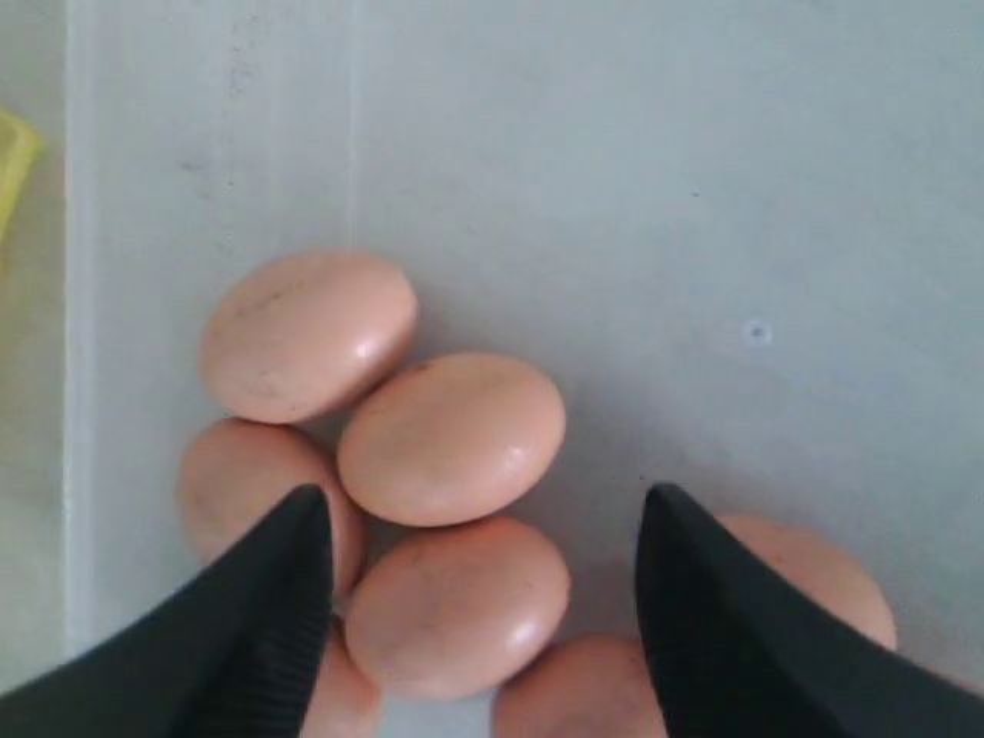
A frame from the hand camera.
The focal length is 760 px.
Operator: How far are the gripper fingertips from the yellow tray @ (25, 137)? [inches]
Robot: The distance separating the yellow tray @ (25, 137) from the fingertips is 7.2 inches.
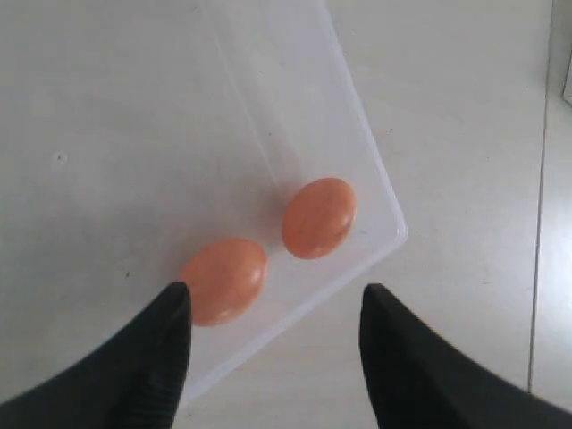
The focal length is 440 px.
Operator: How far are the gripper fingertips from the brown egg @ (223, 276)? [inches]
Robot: The distance separating the brown egg @ (223, 276) from the fingertips is 5.0 inches.
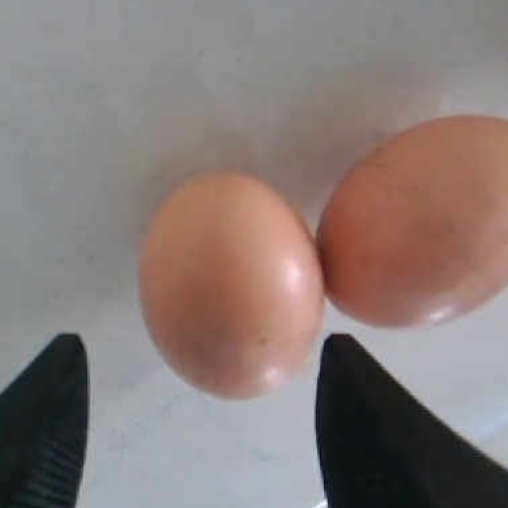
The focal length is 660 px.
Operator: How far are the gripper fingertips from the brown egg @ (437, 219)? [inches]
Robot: The distance separating the brown egg @ (437, 219) from the fingertips is 2.4 inches.
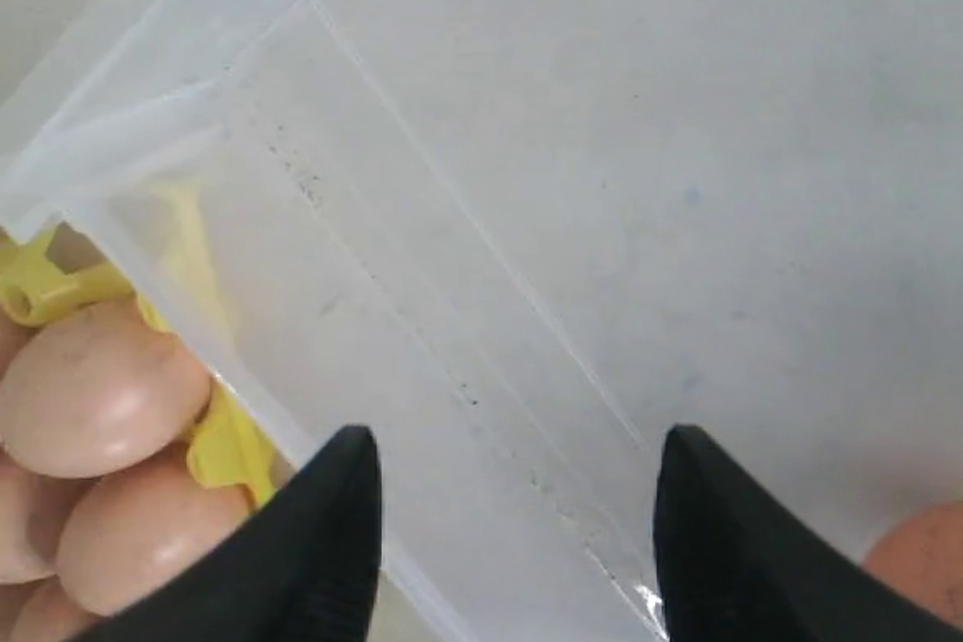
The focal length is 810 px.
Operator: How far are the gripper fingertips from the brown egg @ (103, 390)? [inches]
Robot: The distance separating the brown egg @ (103, 390) from the fingertips is 5.3 inches.
